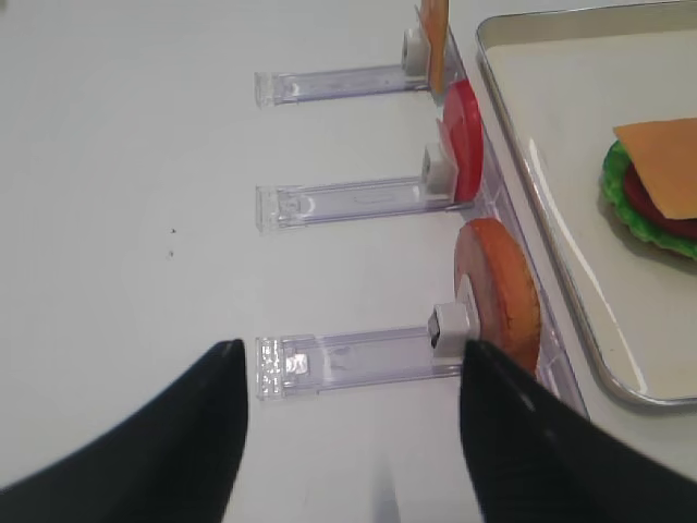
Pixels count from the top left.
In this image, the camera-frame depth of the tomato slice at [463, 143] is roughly 0.35 m.
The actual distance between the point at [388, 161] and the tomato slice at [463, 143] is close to 0.09 m.
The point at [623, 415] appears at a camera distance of 0.31 m.
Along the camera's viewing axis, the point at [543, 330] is 0.34 m out.
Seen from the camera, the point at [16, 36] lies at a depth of 0.55 m.
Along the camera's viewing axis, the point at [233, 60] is 0.51 m out.
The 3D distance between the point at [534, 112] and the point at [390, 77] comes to 0.13 m.
